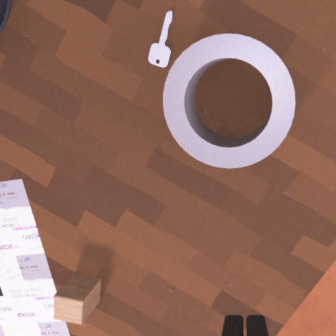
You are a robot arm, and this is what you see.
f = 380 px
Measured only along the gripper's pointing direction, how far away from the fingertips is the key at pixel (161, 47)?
about 28.7 centimetres
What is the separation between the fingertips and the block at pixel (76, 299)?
about 34.3 centimetres
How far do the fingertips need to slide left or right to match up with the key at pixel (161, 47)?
7.7 centimetres to the left
